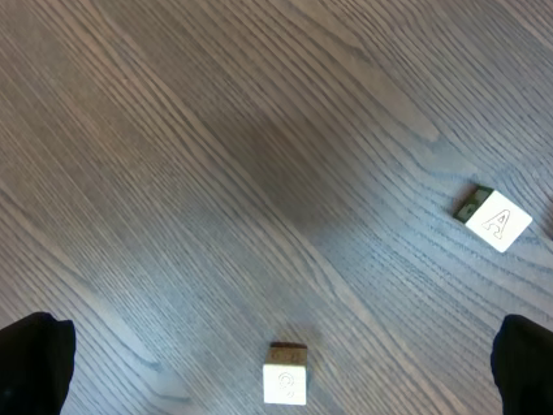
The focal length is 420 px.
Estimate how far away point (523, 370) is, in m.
0.082
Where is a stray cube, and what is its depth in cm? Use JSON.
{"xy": [492, 216], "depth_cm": 27.1}
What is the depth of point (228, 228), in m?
0.331
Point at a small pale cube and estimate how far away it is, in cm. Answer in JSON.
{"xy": [284, 368], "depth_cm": 30.2}
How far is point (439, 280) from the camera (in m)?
0.310
